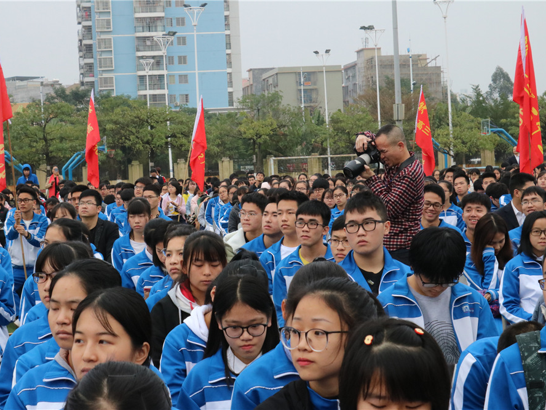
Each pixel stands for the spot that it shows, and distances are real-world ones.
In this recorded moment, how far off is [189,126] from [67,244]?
33022 mm

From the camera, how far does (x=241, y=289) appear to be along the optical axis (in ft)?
10.0

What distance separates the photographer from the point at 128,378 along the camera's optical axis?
2.01 m

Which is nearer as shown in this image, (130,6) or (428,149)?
(428,149)

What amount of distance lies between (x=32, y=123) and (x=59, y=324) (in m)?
34.9

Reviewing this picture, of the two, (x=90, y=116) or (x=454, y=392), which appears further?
(x=90, y=116)

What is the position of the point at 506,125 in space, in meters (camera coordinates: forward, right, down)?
(46.49, 15.60, -5.33)

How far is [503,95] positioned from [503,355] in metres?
52.7

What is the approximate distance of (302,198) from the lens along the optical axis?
20.3 ft

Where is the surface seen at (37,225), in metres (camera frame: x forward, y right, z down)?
(8.25, -2.83, 0.25)

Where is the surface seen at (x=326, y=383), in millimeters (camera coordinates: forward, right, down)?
(2396, 184, 619)

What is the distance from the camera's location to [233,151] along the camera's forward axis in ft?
133

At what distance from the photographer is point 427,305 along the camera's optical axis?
3.62 m

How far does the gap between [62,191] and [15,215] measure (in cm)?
526

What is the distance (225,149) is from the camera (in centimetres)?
4036

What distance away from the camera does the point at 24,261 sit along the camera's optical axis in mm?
7284

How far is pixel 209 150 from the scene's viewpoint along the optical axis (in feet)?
127

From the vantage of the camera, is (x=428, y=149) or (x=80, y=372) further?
(x=428, y=149)

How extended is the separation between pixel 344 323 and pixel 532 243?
9.79 feet

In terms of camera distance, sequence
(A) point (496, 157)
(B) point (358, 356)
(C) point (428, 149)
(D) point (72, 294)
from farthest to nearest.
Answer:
(A) point (496, 157), (C) point (428, 149), (D) point (72, 294), (B) point (358, 356)

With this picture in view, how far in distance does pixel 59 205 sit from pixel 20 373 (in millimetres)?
4007

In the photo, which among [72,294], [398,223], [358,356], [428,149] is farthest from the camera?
[428,149]

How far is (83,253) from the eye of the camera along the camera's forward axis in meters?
4.11
